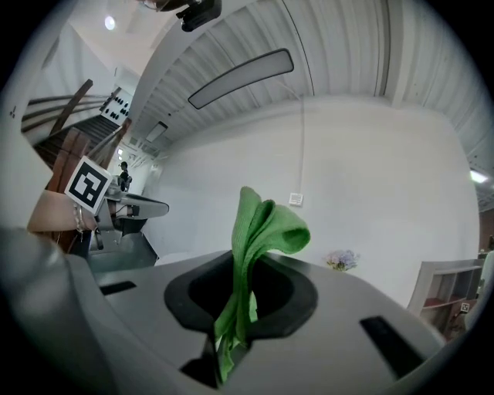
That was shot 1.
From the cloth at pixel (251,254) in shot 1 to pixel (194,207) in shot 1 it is 144.2 cm.
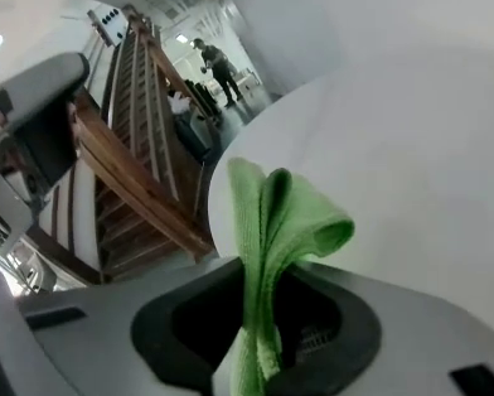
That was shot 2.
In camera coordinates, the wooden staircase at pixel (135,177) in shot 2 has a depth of 93.3 cm.
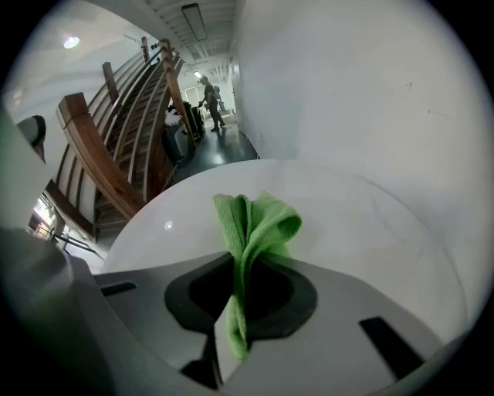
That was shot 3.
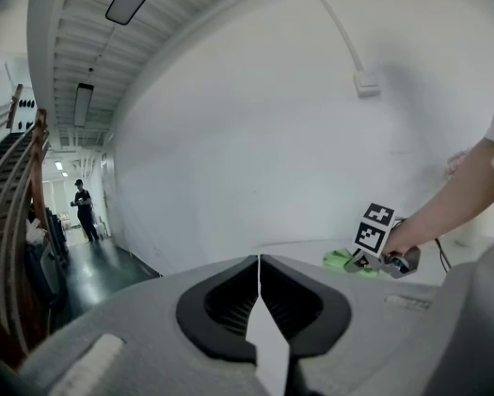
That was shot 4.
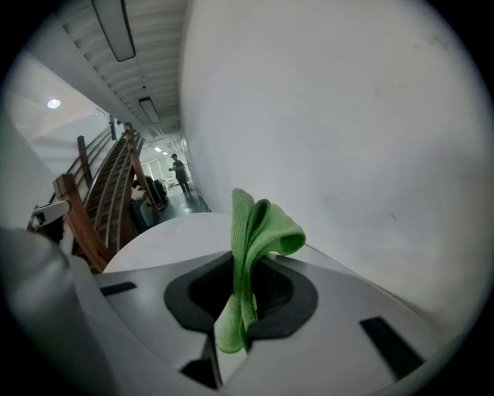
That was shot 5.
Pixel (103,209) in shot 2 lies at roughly 195.7 cm from the camera.
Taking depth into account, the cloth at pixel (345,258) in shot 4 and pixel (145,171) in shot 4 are 156.5 cm apart.
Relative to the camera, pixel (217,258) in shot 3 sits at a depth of 8.0 cm.
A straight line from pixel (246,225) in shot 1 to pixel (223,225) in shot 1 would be 103.6 cm long.
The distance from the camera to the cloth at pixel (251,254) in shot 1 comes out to 8.9 cm.
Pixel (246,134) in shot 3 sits 239.9 cm from the camera.
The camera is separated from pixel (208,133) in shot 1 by 182.4 cm.
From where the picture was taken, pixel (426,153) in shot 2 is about 14.8 cm away.
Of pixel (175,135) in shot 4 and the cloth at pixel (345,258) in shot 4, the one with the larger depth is pixel (175,135) in shot 4.
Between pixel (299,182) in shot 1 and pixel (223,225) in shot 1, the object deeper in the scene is pixel (223,225) in shot 1.
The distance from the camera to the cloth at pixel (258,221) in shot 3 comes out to 10.5 cm.
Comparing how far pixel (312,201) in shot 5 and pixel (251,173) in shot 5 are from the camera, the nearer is pixel (312,201) in shot 5.
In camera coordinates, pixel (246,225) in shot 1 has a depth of 10.0 cm.
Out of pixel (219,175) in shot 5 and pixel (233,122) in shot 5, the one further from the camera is pixel (219,175) in shot 5.
